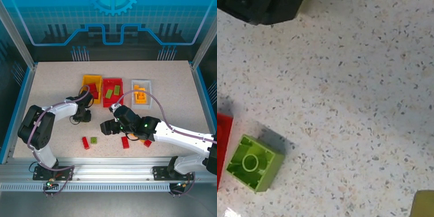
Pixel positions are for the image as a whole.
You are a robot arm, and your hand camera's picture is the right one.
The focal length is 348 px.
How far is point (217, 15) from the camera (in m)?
0.336
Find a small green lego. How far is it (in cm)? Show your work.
Pixel: (254, 162)
Opposite edges: (233, 153), (276, 174)
Span in pixels = sqrt((276 - 233)**2 + (174 - 153)**2) = 48 px
Physical span ~ 3.6 cm
Depth = focal length * physical span / span in pixels = 348 * 3.6 / 48 = 26.1 cm
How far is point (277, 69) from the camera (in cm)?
29.5
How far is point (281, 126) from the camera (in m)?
0.280
